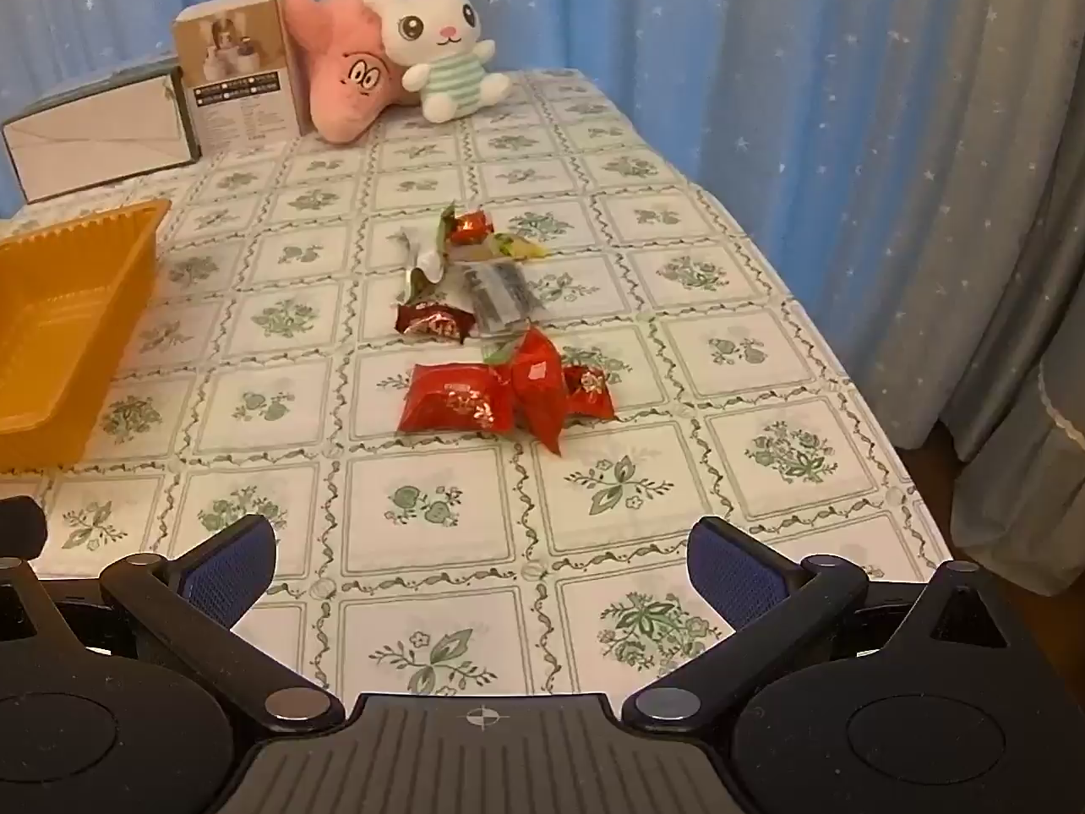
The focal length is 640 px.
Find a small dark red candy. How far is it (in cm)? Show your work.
Location: (429, 317)
Opposite edges: (397, 314), (473, 326)
Span in pixels = √((473 - 397)² + (326 - 314)²) = 77 px
Actual span ≈ 5.1 cm
Distance = focal length × actual span / span in pixels = 640 × 5.1 / 77 = 42.4 cm
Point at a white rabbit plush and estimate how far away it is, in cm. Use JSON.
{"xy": [429, 31], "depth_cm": 63.4}
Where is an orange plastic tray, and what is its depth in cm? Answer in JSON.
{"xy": [7, 378], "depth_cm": 42.9}
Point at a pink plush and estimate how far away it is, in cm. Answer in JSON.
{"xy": [354, 80], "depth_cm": 67.7}
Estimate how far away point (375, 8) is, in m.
0.644
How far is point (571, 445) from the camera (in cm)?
34.6
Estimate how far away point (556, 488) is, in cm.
32.4
